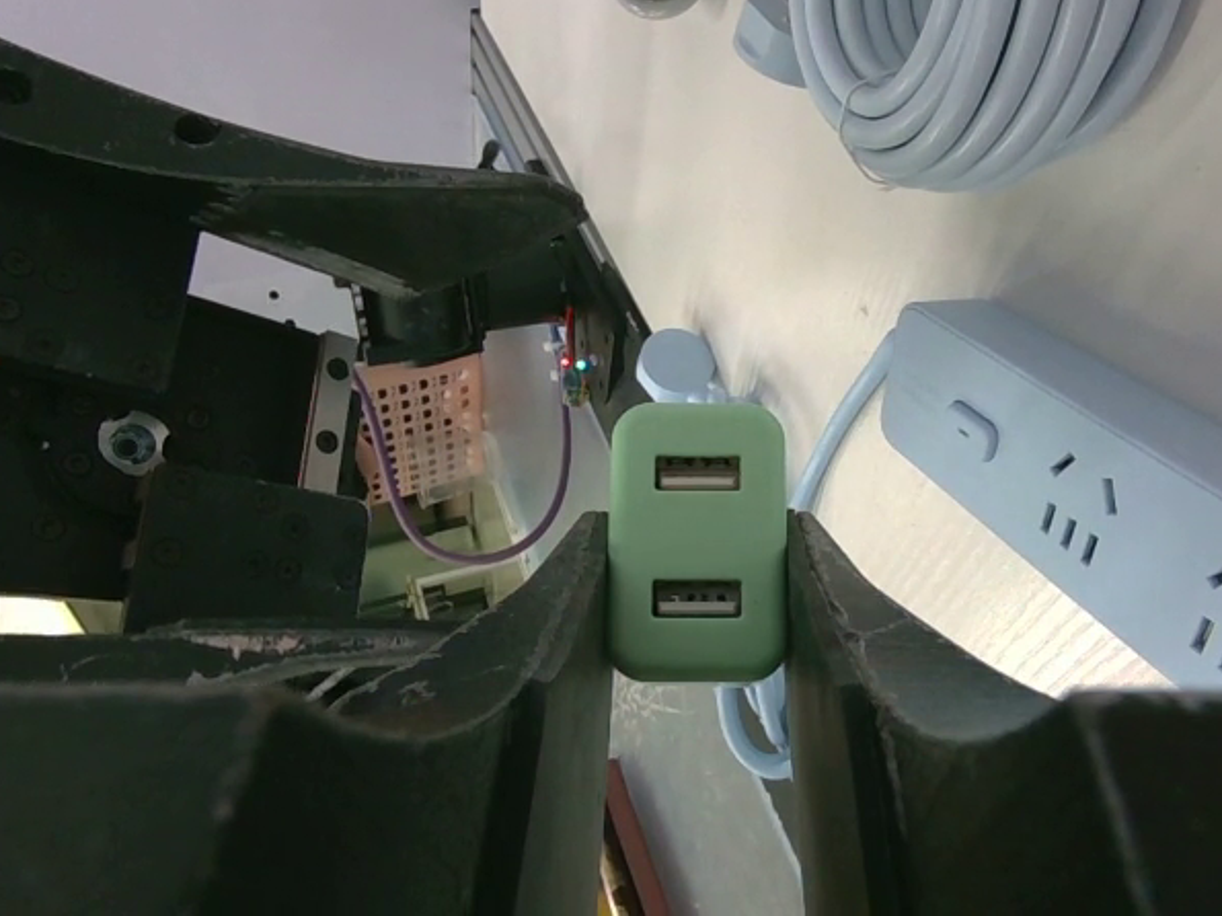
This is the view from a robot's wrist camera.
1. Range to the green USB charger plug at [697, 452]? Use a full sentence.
Seen from the camera, the green USB charger plug at [697, 452] lies at a depth of 12.8 centimeters.
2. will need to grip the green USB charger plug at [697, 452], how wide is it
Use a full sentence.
Width-wise, the green USB charger plug at [697, 452] comes in at 2.5 centimeters.
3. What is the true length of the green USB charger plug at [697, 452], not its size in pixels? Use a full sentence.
From one end to the other, the green USB charger plug at [697, 452] is roughly 3.9 centimeters.
